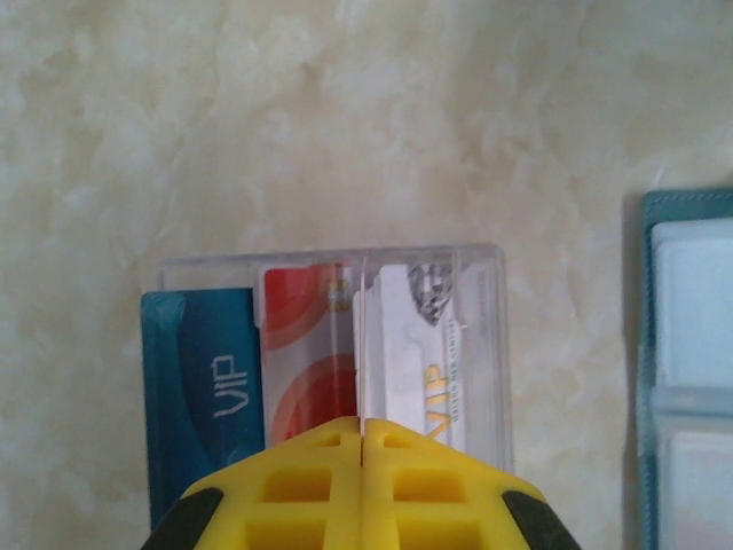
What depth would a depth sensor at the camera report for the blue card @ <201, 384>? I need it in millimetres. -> 152 millimeters
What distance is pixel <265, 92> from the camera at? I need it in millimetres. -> 212 millimeters
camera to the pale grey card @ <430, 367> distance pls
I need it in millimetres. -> 160 millimeters
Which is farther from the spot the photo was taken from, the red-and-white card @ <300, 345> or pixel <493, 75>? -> pixel <493, 75>
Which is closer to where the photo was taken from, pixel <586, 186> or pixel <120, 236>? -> pixel <586, 186>
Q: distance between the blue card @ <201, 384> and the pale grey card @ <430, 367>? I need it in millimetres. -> 79 millimeters
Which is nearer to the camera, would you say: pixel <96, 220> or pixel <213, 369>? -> pixel <213, 369>
